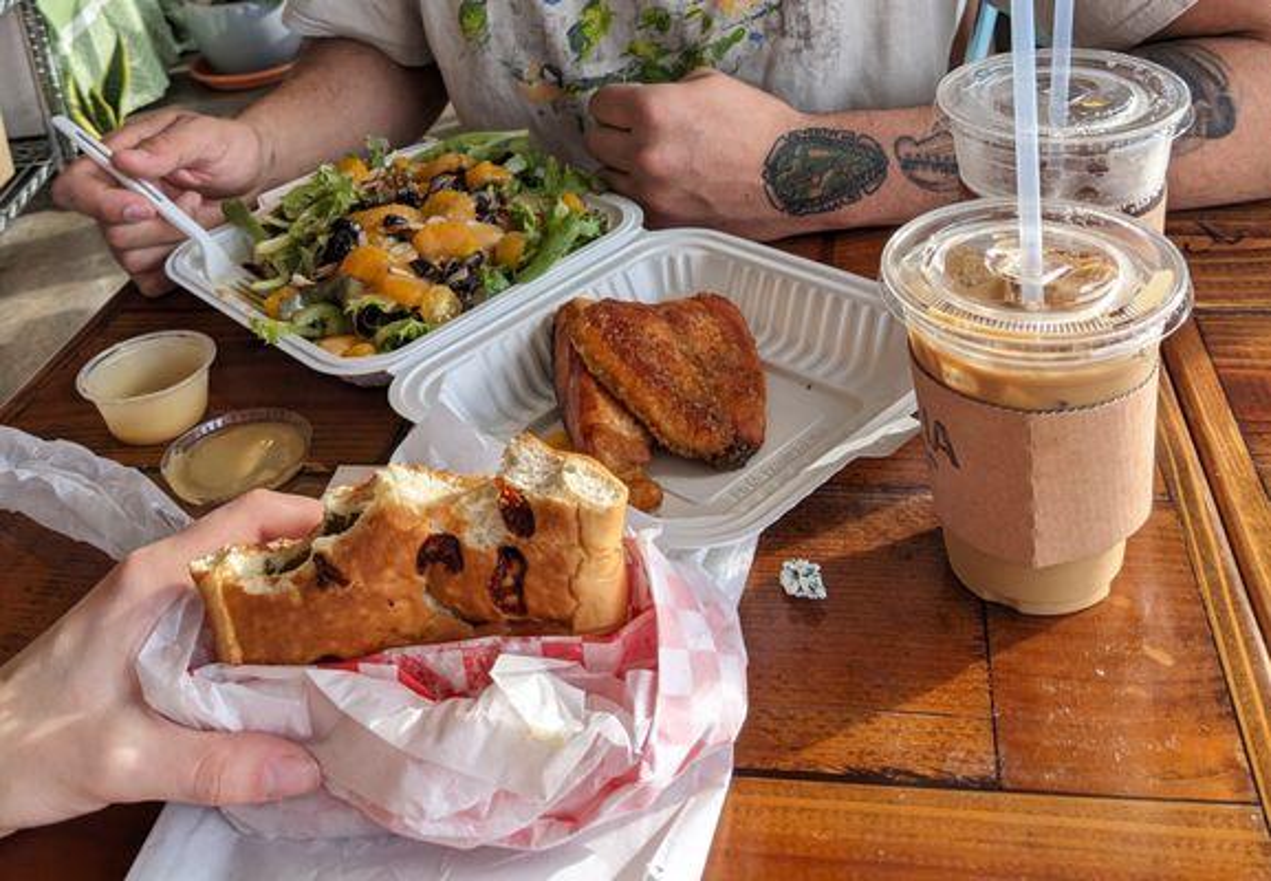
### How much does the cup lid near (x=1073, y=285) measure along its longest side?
3.8 inches

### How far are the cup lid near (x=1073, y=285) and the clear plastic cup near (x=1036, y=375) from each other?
1.3 inches

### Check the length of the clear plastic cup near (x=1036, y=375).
5.0 inches

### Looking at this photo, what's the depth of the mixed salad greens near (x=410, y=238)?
33.7 inches

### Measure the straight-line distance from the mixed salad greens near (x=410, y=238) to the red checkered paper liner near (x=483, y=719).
15.5 inches

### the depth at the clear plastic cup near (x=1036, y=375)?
21.0 inches

